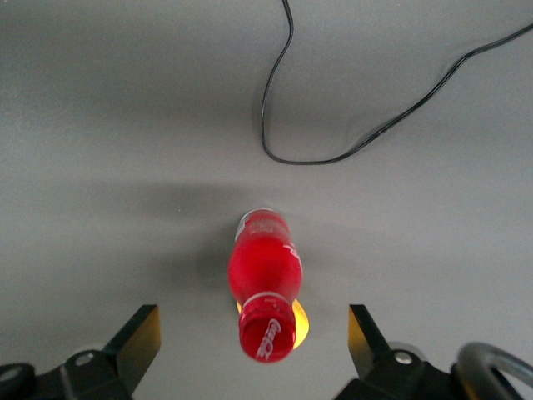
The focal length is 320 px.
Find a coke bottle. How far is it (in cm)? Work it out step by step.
Position in the image: (265, 266)
Endpoints: (230, 285), (300, 285)
Size in the image = 300 - 230 = 70 px
True size ≈ 4.4 cm
Distance from the camera = focal length * true size / size in the image = 320 * 4.4 / 70 = 20.1 cm
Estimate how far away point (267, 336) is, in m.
0.144
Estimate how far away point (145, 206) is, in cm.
31.7
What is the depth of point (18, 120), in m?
0.298
